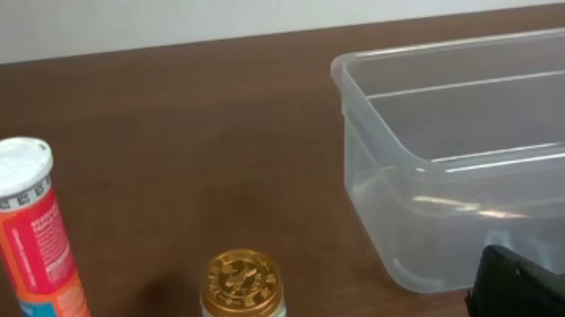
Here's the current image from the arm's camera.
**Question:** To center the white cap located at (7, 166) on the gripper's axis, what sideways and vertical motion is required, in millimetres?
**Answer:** 86 millimetres left; 39 millimetres down

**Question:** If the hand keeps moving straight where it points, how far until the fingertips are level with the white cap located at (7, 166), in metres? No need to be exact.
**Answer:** 0.09 metres

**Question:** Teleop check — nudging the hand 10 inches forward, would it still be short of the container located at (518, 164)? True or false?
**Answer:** false

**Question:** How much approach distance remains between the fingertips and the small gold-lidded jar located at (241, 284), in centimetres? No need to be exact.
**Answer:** 11 centimetres

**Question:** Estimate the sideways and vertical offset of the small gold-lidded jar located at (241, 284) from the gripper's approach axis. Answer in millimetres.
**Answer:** 6 millimetres right; 115 millimetres down

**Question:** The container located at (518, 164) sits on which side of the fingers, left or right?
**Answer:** right

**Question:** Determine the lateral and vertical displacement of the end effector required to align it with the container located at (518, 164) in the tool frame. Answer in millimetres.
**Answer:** 141 millimetres right; 68 millimetres down

